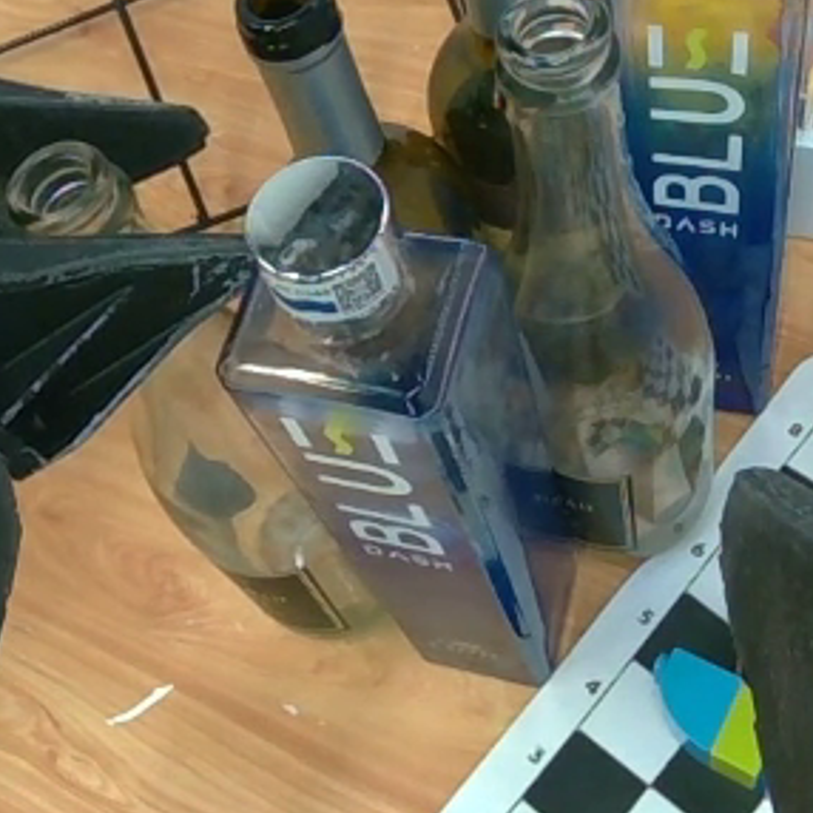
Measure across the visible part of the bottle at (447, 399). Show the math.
Actual span: about 7.4 cm
Edge pixels: (310, 496), (522, 347)
Span in pixels = sqrt((522 - 310)^2 + (496 - 347)^2) = 259 px
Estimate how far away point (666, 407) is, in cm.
42.7
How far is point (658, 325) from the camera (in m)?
0.40
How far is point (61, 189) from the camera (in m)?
0.33
